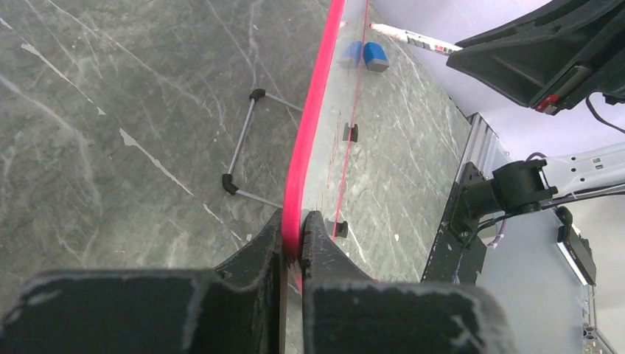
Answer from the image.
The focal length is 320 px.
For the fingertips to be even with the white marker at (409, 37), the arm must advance 204 mm.
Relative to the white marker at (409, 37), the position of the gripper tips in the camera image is lower.
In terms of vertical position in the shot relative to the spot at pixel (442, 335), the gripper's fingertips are further up.
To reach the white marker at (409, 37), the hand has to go right.
